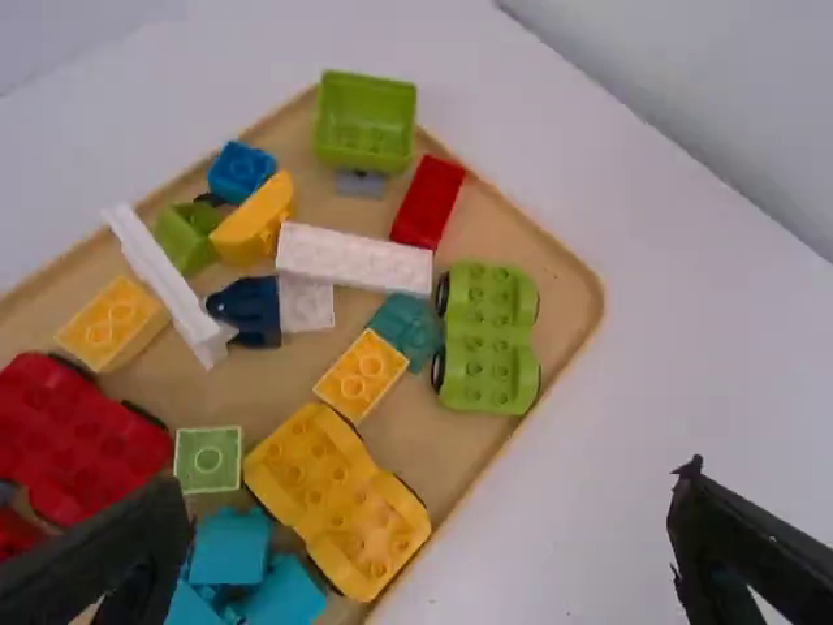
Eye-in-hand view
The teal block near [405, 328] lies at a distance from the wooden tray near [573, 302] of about 12.3 centimetres.
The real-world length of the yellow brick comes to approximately 4.8 centimetres.
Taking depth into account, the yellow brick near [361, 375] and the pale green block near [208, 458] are 8.9 centimetres apart.
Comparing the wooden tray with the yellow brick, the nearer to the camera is the yellow brick.
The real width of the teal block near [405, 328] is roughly 4.3 centimetres.
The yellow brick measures 3.3 centimetres across.
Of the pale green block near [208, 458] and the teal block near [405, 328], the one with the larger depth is the teal block.
